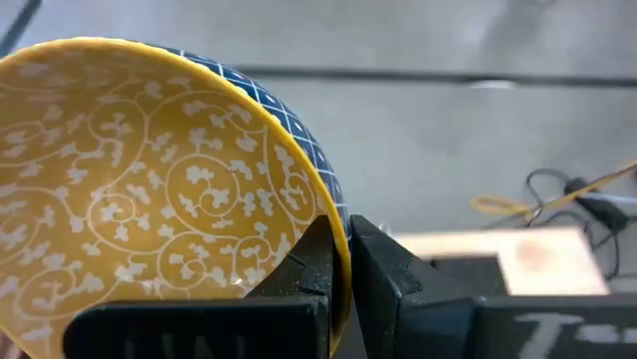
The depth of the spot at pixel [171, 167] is 13.2 cm.
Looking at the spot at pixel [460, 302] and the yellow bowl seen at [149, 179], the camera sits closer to the spot at pixel [460, 302].
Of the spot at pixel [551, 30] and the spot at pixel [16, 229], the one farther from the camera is the spot at pixel [551, 30].
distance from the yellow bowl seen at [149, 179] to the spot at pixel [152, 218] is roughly 1.7 cm
